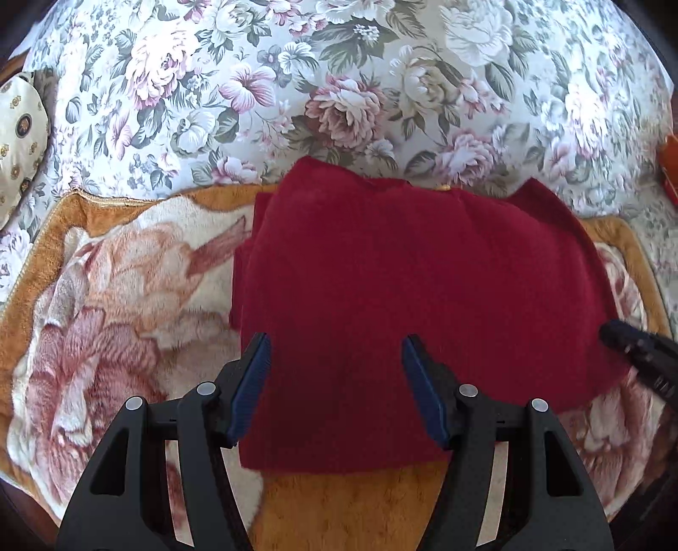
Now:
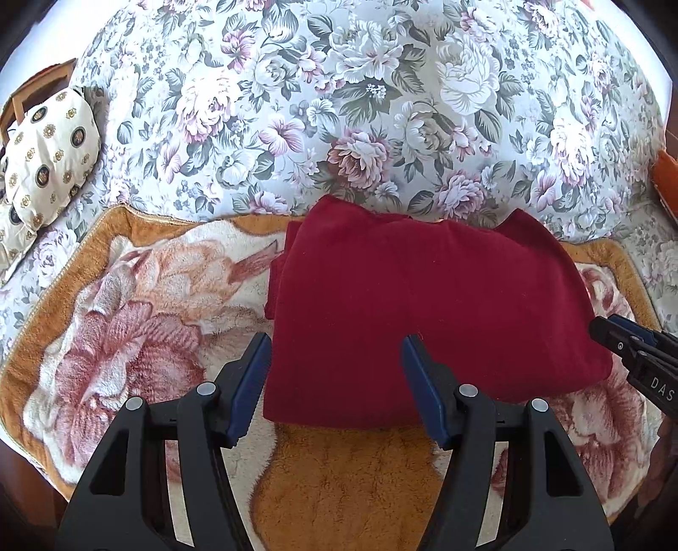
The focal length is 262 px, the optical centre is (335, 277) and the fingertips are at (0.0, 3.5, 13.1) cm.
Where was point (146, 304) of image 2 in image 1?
[99, 312]
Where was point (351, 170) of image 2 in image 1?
[335, 125]
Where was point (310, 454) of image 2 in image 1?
[305, 497]
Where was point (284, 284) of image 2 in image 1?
[256, 274]
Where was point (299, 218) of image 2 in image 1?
[271, 187]
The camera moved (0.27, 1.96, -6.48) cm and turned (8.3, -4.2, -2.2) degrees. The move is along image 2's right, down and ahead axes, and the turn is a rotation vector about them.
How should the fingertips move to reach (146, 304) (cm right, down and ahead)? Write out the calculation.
Same point in image 1: (99, 312)
Lens distortion: noticeable, but triangulation still works here
Corrected for the turn = (99, 312) rotated by (-8.3, 4.2, 2.2) degrees = (124, 340)
Disparity in y = 340 - 304 = 36 px
Pixels from centre = 340 - 277 = 63 px
Depth = (focal length * move down - pixels from centre * move ahead) / disparity = (262 * 1.96 - 63 * (-6.48)) / 36 = (513.52 - (-408.24)) / 36 = 921.76 / 36 = 25.6 cm
Right of the camera ~ -23.0 cm
Down from the camera ~ 3.3 cm
Offset = (right, down, depth) - fingertips = (-23.0, 3.3, 25.6) - (0.0, 3.5, 13.1) = (-23.0, -0.2, 12.5) cm
Between the fingers? no
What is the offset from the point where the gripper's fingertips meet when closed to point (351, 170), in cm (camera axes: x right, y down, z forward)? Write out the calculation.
Same point in image 1: (335, 125)
Lens distortion: too large to triangulate
Depth by eye ~ 32.5 cm
Right of the camera ~ 2.1 cm
Down from the camera ~ -14.2 cm
Offset = (right, down, depth) - fingertips = (2.1, -14.2, 32.5) - (0.0, 3.5, 13.1) = (2.1, -17.7, 19.4) cm
Between the fingers? no
